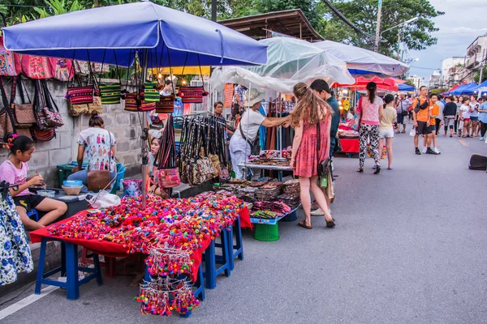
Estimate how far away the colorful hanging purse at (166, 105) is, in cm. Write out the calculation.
Opposite edges: (155, 104), (173, 104)
True size ≈ 22.0 cm
Size in pixels = 173 - 155 = 18 px
Focal length ≈ 440 px
Depth = focal length × true size / size in pixels = 440 × 22.0 / 18 = 537.8 cm
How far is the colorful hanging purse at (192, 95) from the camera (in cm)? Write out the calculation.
Opposite edges: (180, 94), (206, 94)
True size ≈ 32.8 cm
Size in pixels = 206 - 180 = 26 px
Depth = focal length × true size / size in pixels = 440 × 32.8 / 26 = 555.1 cm
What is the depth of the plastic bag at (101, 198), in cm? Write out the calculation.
Opposite edges: (89, 204), (119, 196)
True size ≈ 33.6 cm
Size in pixels = √((119 - 89)² + (204 - 196)²) = 31 px
Depth = focal length × true size / size in pixels = 440 × 33.6 / 31 = 476.9 cm
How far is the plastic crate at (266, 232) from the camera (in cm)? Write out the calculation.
Opposite edges: (254, 232), (278, 232)
True size ≈ 32.9 cm
Size in pixels = 278 - 254 = 24 px
Depth = focal length × true size / size in pixels = 440 × 32.9 / 24 = 603.2 cm
